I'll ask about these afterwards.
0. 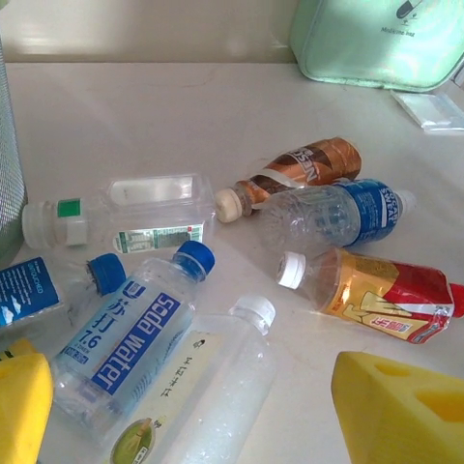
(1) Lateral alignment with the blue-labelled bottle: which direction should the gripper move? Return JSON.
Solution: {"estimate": "left"}
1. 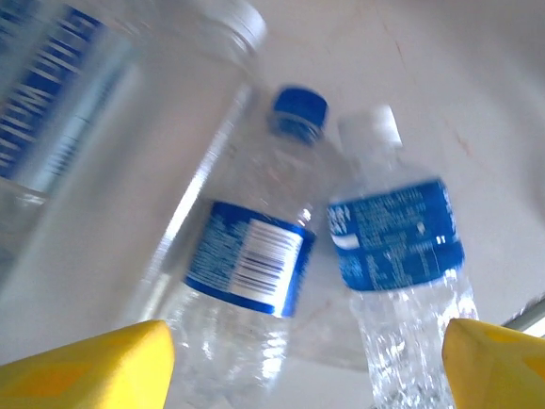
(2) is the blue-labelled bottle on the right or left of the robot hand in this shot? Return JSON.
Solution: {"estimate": "right"}
